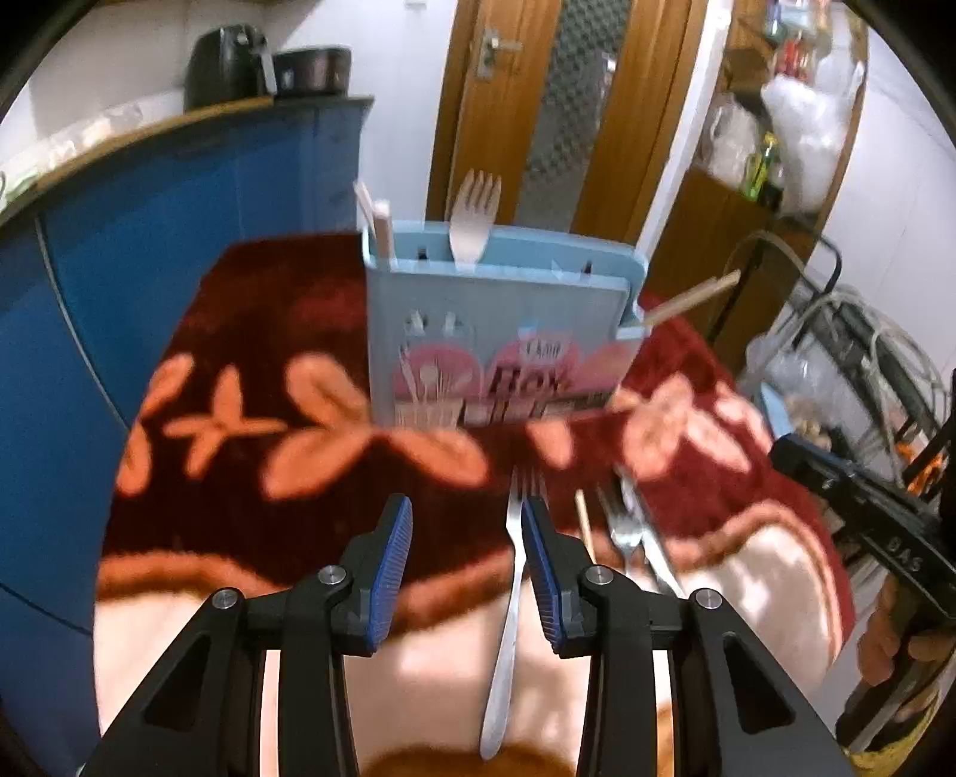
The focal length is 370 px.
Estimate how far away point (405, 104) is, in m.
1.00
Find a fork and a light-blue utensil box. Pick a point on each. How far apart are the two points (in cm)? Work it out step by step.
Fork: at (479, 195), depth ≈ 19.3 cm
Light-blue utensil box: at (536, 330), depth ≈ 19.9 cm
Offset across the image ≈ 8.8 cm
Depth offset = 19.9 - 19.3 = 0.6 cm
Straight-line distance = √(offset across the image² + depth offset²) = √(8.8² + 0.6²) = 8.8 cm
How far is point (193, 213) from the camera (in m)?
0.48
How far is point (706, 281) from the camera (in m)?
0.87
